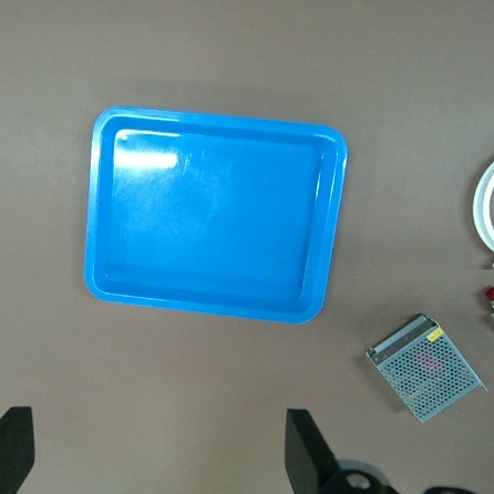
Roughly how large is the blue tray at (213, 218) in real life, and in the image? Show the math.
True span ≈ 33.1 cm
Edge pixels: (89, 201), (335, 227)
Span in the image = √((335 − 89)² + (227 − 201)²) = 247 px
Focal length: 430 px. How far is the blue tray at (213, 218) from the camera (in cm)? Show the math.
Depth = focal length × true span / span in the image = 430 × 33.1 / 247 = 57.6 cm
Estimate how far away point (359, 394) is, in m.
0.640
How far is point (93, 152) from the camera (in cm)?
57.3
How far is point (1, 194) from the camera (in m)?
0.617
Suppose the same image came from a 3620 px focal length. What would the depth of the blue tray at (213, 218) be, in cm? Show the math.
Depth = focal length × true span / span in the image = 3620 × 33.1 / 247 = 485.1 cm
